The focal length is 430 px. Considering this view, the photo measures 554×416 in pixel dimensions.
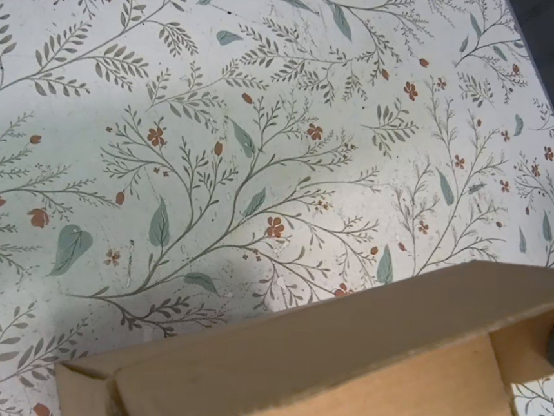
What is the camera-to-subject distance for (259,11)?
38.2 centimetres

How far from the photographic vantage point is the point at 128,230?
26.8cm

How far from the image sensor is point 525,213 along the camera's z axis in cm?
50.5

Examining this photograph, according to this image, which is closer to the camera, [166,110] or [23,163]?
[23,163]

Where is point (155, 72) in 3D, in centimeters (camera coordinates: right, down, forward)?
(-9.0, -9.0, 31.2)

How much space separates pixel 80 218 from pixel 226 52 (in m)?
0.172

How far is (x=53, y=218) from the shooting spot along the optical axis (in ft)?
0.800

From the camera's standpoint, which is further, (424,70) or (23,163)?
(424,70)

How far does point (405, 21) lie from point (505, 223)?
0.681 feet

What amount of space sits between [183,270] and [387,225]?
191 millimetres

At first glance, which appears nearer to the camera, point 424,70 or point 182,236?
point 182,236

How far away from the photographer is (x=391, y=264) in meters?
0.386

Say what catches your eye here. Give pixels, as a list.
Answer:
- paper box (316, 413)

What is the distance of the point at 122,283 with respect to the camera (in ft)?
0.843

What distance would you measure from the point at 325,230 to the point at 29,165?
22.2cm

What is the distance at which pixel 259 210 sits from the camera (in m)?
0.329

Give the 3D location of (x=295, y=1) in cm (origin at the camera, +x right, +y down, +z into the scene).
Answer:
(0.9, -16.3, 40.9)

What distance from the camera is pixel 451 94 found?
49.1 centimetres
